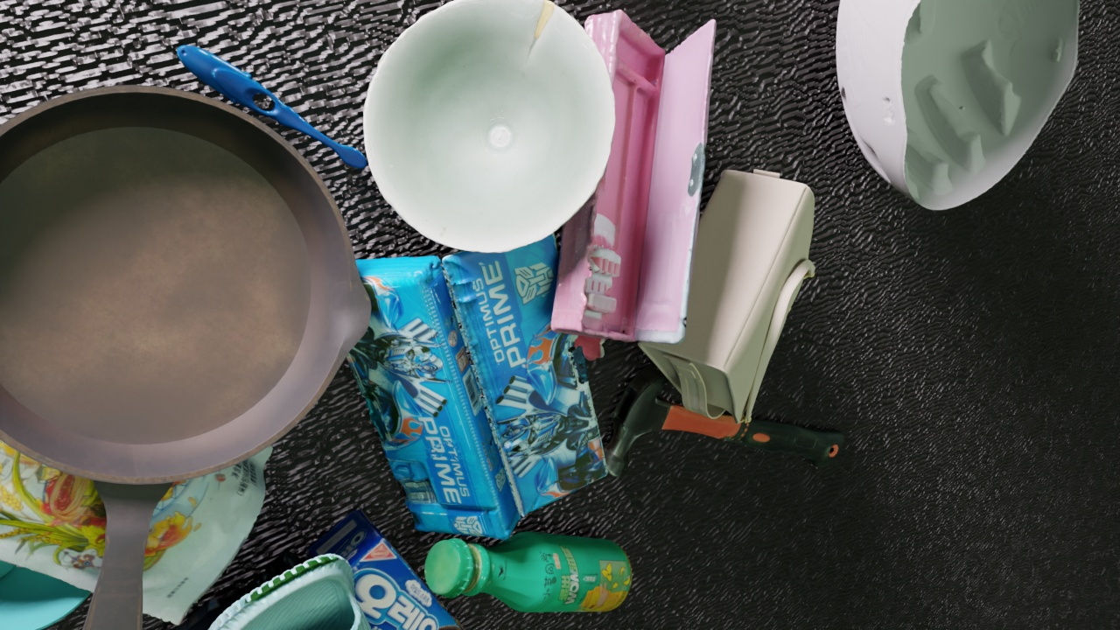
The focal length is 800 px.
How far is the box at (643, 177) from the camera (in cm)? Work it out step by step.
Edge pixels: (624, 12), (586, 335)
Real size ≈ 23.6 cm
Size in the image = √((624 − 586)² + (335 − 12)²) = 325 px
Distance = focal length × real size / size in the image = 800 × 23.6 / 325 = 58.1 cm
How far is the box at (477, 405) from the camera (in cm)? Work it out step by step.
Edge pixels: (446, 258), (502, 539)
Real size ≈ 21.5 cm
Size in the image = √((502 − 446)² + (539 − 258)²) = 287 px
Distance = focal length × real size / size in the image = 800 × 21.5 / 287 = 59.9 cm
